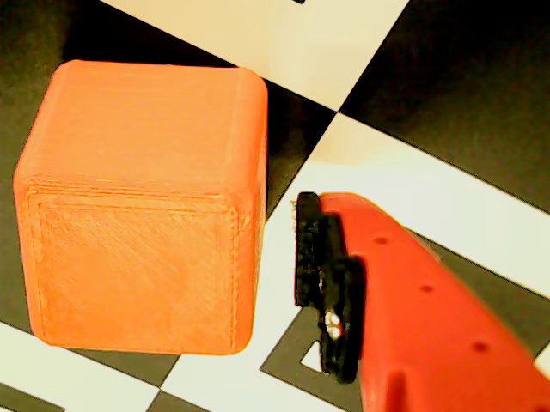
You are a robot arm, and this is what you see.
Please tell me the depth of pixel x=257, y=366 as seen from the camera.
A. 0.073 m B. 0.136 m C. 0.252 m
A
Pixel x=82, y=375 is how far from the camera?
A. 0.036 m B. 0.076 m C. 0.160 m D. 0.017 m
B
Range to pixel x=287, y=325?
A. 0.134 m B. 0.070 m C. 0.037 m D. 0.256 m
B
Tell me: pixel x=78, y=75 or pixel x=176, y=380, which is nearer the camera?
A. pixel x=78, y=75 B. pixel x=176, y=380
A
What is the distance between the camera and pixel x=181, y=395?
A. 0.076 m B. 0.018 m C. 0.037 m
A
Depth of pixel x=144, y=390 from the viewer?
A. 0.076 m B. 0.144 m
A
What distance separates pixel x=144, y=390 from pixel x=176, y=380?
0.005 m
